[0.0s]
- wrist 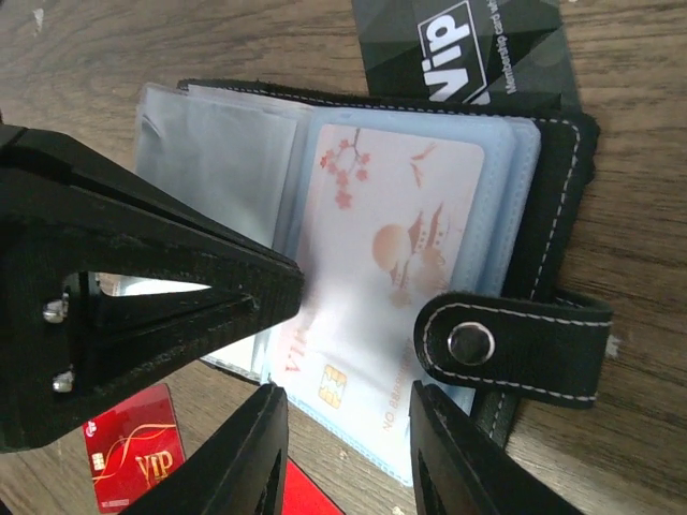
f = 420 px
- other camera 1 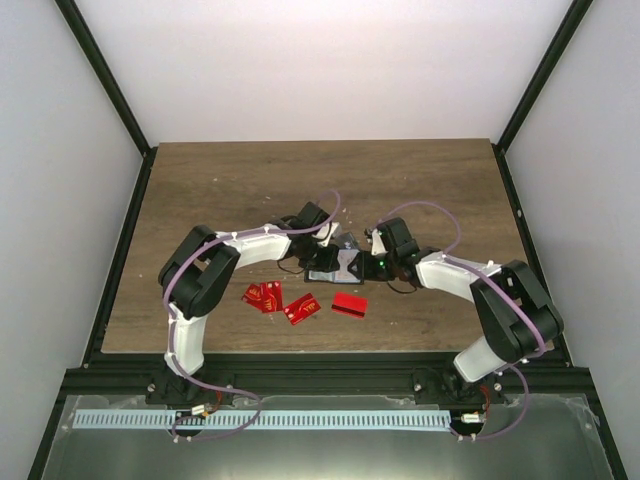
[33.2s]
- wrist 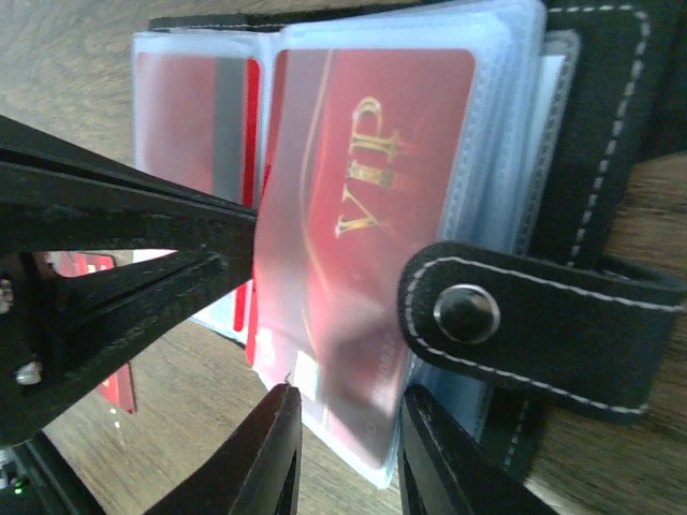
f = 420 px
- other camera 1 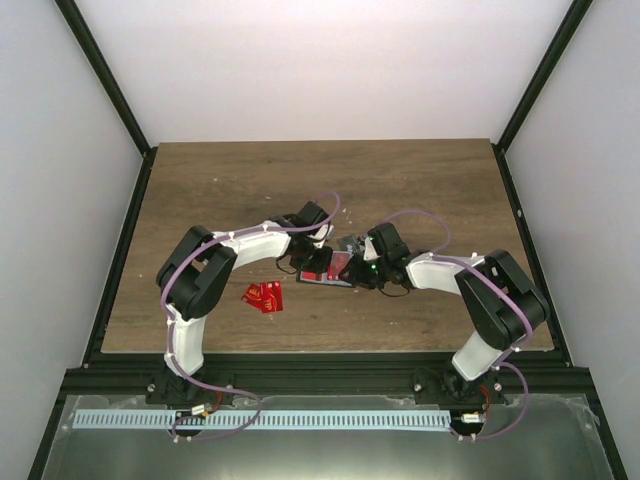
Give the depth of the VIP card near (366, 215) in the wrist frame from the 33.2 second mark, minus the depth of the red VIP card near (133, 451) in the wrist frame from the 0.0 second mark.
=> -11.6 cm
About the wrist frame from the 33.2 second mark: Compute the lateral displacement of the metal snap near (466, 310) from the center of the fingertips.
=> right 1.8 cm
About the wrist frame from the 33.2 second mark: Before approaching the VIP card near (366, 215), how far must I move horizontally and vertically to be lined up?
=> right 0.4 cm and up 4.2 cm
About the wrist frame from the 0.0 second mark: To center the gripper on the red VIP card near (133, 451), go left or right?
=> left
